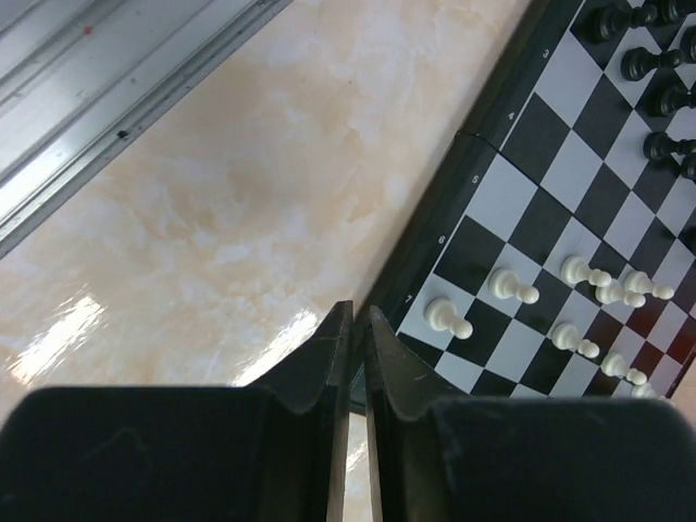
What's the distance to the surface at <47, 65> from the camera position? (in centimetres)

14.3

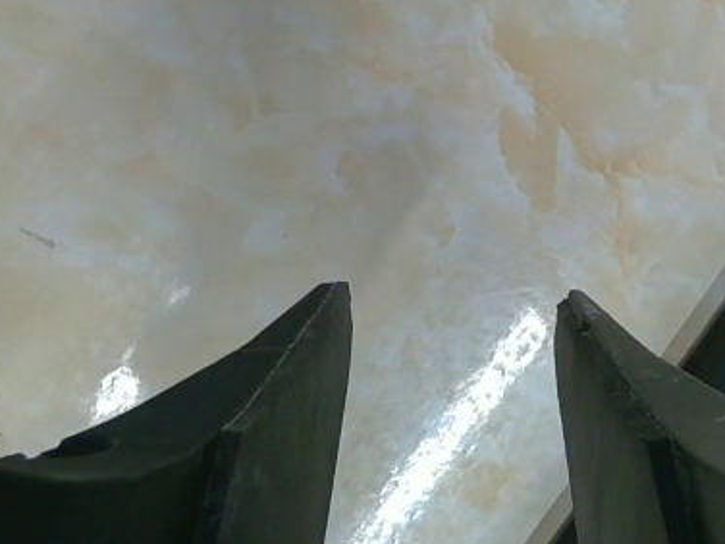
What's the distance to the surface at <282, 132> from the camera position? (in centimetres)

18.5

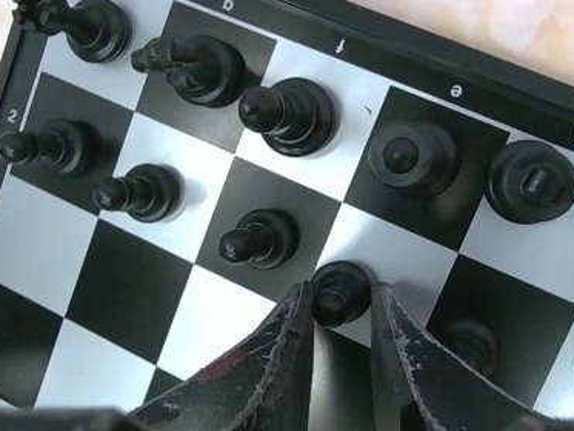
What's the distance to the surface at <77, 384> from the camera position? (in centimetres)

18.2

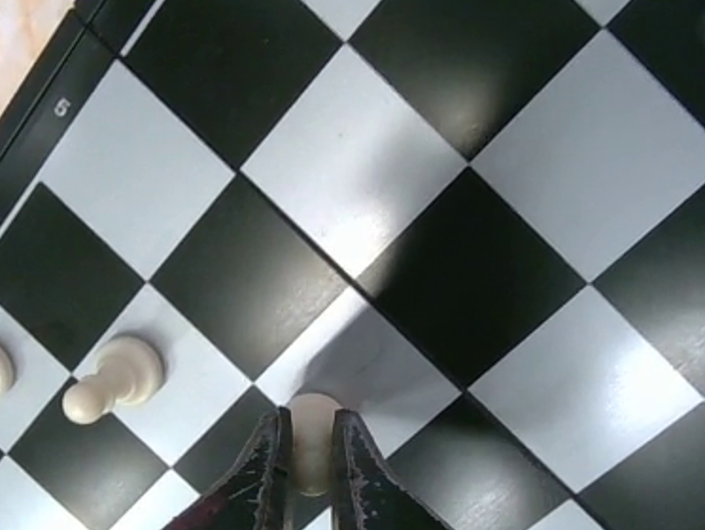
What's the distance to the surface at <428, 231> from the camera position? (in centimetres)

14.3

